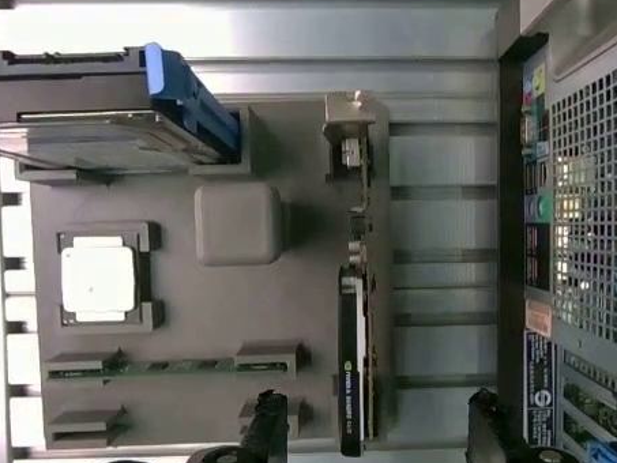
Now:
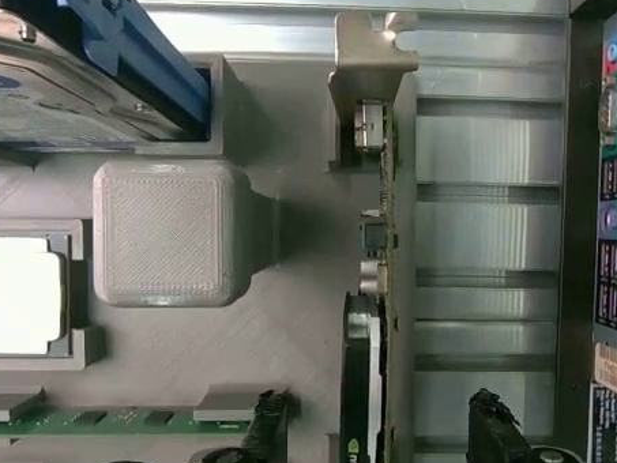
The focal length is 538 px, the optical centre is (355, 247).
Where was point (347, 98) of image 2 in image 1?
[336, 135]
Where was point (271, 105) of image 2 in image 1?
[281, 133]
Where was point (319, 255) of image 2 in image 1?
[320, 242]
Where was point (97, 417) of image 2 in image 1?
[163, 365]
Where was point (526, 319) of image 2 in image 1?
[477, 285]
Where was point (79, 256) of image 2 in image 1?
[146, 249]
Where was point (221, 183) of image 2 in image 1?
[266, 195]
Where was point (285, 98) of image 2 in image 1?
[291, 127]
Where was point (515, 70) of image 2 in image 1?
[462, 99]
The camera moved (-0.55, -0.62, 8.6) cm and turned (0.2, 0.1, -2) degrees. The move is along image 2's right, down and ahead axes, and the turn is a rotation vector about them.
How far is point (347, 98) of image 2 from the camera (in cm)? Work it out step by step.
Match in image 1: (336, 135)
Lens distortion: small
With the camera's turn undone = (336, 135) rotated by (-0.2, -0.1, 2) degrees = (339, 136)
Shift in y = 136 - 98 = 38 px
Pixels from centre = 136 - 247 = -111 px
Depth = (focal length × move down - pixels from centre × move ahead) / shift = (538 × (-0.62) - (-111) × 8.6) / 38 = (-333.56 - (-954.6)) / 38 = 621.04 / 38 = 16.3 cm
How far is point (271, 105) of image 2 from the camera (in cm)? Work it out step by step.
Match in image 1: (281, 133)
Lens distortion: small
With the camera's turn undone = (281, 133) rotated by (-0.2, -0.1, 2) degrees = (284, 132)
Shift in y = 132 - 105 = 27 px
Pixels from centre = 132 - 247 = -115 px
Depth = (focal length × move down - pixels from centre × move ahead) / shift = (538 × (-0.62) - (-115) × 8.6) / 27 = (-333.56 - (-989)) / 27 = 655.44 / 27 = 24.3 cm
